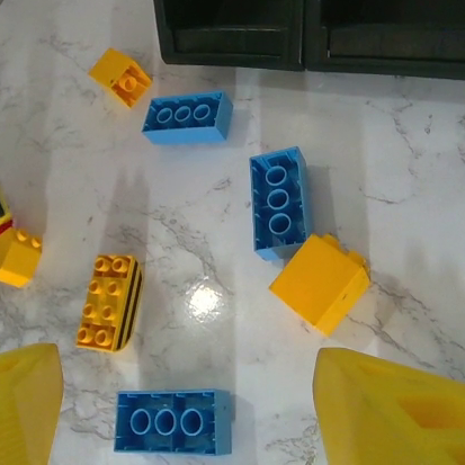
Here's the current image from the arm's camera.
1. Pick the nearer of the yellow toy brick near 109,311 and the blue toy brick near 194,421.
The blue toy brick is closer.
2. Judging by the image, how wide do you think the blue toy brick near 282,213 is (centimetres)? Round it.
Maybe 3 centimeters.
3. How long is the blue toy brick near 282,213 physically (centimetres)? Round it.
around 7 centimeters
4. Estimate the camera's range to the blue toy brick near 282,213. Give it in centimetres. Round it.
26 centimeters from the camera.
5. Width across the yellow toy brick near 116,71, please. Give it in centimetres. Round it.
Roughly 5 centimeters.
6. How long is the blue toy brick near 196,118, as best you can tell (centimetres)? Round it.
Looks like 7 centimeters.
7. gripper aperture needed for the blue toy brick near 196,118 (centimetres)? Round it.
I'd estimate 4 centimeters.
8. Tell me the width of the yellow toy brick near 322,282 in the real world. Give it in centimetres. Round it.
Around 4 centimeters, I'd say.
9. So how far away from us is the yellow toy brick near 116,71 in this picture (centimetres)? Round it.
It's 37 centimeters away.
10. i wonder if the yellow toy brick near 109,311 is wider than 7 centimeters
no
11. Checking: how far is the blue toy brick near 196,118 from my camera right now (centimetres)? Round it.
32 centimeters or so.
